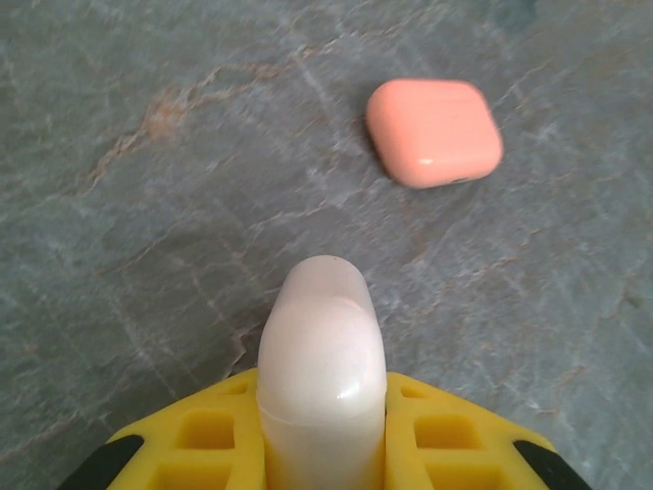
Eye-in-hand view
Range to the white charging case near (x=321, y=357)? The depth is 0.059 metres.
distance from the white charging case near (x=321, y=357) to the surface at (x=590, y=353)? Approximately 0.173 metres.
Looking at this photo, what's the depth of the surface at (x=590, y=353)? It's roughly 0.179 metres from the lens.
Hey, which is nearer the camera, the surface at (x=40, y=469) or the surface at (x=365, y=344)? The surface at (x=365, y=344) sits closer.
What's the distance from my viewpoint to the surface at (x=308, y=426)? Close to 0.057 metres.
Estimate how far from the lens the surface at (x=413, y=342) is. Estimated at 0.139 metres.
